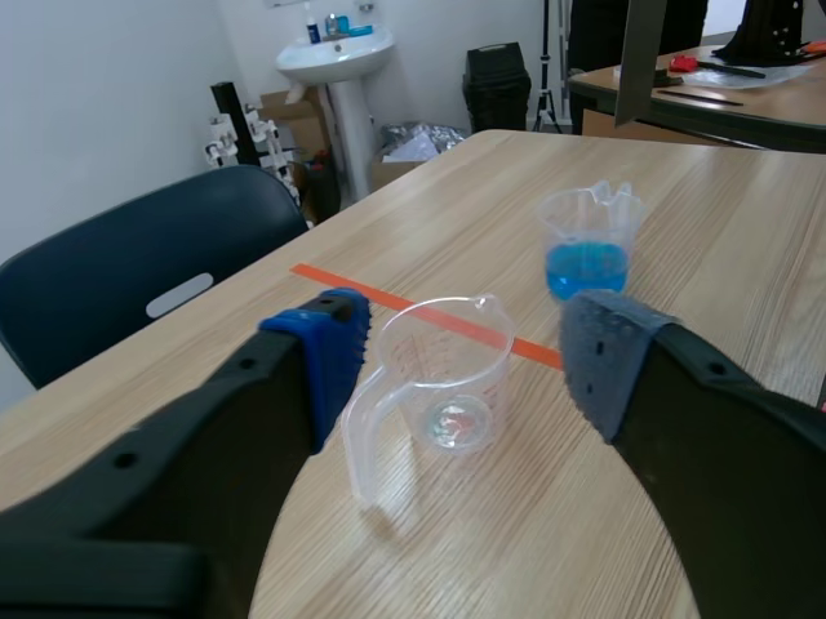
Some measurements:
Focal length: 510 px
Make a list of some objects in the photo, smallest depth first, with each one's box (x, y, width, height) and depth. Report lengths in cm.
clear plastic measuring cup: [538, 181, 106, 119]; 43.7 cm
dark blue chair: [0, 166, 307, 222]; 63.3 cm
clear plastic bag: [614, 57, 197, 32]; 98.1 cm
white robotic device: [205, 106, 96, 99]; 186.5 cm
white pedestal sink: [276, 26, 119, 174]; 225.7 cm
black trash bin: [463, 43, 69, 90]; 239.1 cm
cardboard box: [372, 151, 51, 41]; 246.4 cm
cardboard box: [259, 88, 71, 73]; 253.3 cm
black tripod: [533, 0, 30, 134]; 262.5 cm

